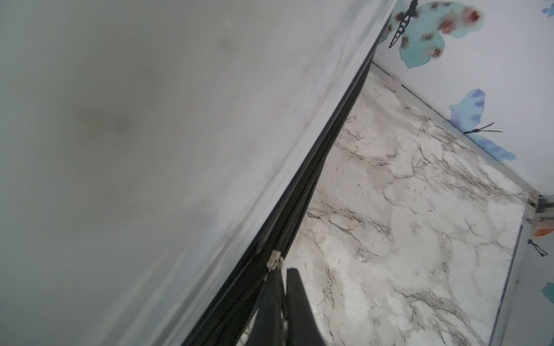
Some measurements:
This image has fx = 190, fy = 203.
<question>What's the camera depth reading for the surface at x=479, y=209, in cm? Tell me briefly.</question>
<answer>The camera is 28.1 cm from the surface at x=479, y=209.</answer>
<question>Tell me which of the surface at x=340, y=299 and the surface at x=455, y=160 is more distant from the lens. Tell me briefly.</question>
<answer>The surface at x=455, y=160 is the farther one.</answer>
<question>At what distance from the camera does the surface at x=436, y=135 appear, in cm? Tell me briefly.</question>
<answer>It's 29.9 cm away.</answer>
<question>the depth at the surface at x=371, y=176, in cm? Tell me briefly.</question>
<answer>Looks like 26.6 cm.</answer>
<question>whether the surface at x=473, y=137 is farther from the viewer than the surface at x=322, y=266
(yes/no)</question>
<answer>yes</answer>
